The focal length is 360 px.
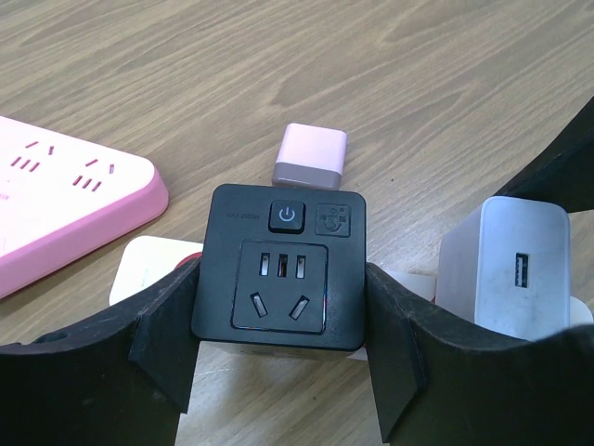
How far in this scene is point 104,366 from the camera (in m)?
0.069

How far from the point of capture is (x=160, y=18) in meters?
0.300

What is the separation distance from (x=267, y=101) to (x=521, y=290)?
0.208m

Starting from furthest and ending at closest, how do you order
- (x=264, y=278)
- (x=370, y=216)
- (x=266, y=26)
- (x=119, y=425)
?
(x=266, y=26) → (x=370, y=216) → (x=264, y=278) → (x=119, y=425)

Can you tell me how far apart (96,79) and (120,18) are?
6.5 centimetres

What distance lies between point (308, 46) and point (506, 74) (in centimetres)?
15.4

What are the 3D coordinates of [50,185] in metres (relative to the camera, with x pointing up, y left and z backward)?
(0.024, 0.142, -0.205)

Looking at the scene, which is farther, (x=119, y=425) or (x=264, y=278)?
(x=264, y=278)

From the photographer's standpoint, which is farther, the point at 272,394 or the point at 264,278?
the point at 272,394

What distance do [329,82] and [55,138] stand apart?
0.622 feet

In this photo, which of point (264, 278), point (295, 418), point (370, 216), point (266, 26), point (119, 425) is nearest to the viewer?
point (119, 425)

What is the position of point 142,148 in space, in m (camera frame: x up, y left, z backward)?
(0.056, 0.111, -0.254)

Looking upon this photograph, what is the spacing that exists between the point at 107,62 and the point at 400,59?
230 millimetres

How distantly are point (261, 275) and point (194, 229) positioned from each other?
121 millimetres

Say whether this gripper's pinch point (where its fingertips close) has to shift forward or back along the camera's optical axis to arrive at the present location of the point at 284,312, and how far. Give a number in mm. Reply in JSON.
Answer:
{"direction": "back", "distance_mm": 27}

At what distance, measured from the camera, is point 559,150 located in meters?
0.118

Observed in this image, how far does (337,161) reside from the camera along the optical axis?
0.719ft

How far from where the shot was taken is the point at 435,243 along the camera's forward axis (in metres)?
0.227

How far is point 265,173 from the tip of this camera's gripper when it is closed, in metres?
0.112

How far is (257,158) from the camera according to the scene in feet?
0.821

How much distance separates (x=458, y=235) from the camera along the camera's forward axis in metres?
0.160

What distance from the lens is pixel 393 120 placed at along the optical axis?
0.856 feet

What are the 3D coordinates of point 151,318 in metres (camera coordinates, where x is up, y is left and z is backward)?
(-0.023, 0.037, -0.091)

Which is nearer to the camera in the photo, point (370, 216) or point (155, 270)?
point (155, 270)

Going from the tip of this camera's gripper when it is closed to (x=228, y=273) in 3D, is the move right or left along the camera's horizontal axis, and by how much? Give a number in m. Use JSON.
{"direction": "left", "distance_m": 0.019}

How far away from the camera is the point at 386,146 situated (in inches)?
9.95

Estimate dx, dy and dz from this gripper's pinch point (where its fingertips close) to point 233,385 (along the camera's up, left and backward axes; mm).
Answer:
(-70, 31, -50)
